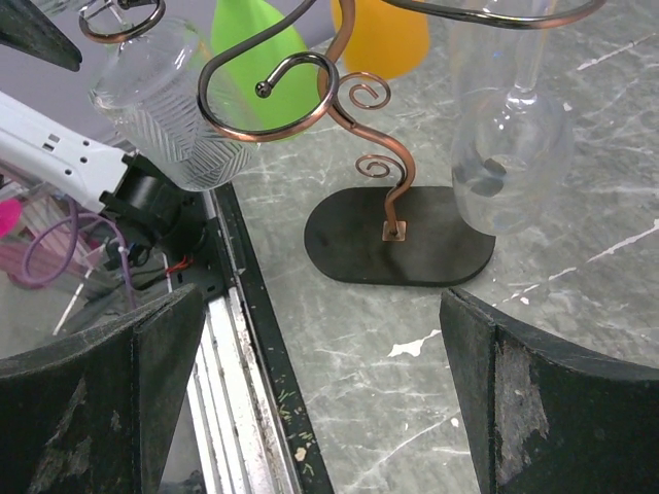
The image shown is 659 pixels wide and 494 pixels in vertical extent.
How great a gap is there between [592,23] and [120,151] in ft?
2.02

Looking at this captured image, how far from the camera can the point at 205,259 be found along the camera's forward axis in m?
0.53

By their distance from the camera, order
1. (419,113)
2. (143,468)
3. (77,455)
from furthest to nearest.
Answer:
(419,113)
(143,468)
(77,455)

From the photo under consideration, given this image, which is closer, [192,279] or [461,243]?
[461,243]

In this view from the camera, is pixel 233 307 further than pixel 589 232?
Yes

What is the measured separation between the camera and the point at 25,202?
683mm

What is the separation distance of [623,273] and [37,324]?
92.5cm

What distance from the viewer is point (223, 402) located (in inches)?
17.65

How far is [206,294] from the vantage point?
50.3 cm

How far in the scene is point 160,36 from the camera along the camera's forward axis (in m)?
0.20

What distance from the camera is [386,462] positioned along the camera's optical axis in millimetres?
385

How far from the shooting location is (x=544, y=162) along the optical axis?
0.747 ft

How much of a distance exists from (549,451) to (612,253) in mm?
420

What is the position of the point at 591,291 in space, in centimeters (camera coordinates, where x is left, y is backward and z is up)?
(-25.5, -40.3, -4.8)

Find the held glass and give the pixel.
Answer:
[170,103]

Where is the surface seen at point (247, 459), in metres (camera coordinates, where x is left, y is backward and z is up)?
(0.093, -0.417, -0.224)

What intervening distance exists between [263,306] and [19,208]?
1.610ft

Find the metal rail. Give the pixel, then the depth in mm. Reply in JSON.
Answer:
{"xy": [237, 340], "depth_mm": 476}

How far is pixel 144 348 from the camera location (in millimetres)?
102

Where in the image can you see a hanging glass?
[512,144]
